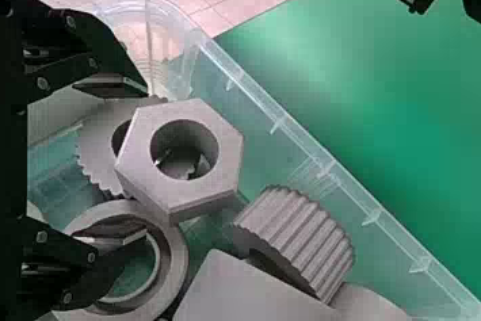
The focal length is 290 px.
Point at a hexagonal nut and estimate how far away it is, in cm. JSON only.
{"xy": [180, 127], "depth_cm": 24.0}
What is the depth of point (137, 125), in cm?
21.5
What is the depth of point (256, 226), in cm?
21.6
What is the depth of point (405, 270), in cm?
21.3
